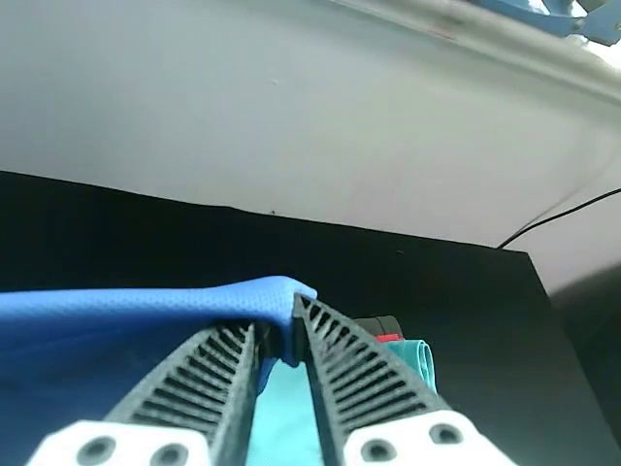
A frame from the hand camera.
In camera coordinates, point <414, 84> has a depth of 37 cm.
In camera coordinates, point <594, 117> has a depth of 42 cm.
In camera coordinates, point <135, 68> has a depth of 35 cm.
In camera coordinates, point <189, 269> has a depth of 42 cm.
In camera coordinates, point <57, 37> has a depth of 32 cm.
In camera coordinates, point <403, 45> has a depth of 34 cm.
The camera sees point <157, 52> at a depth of 34 cm.
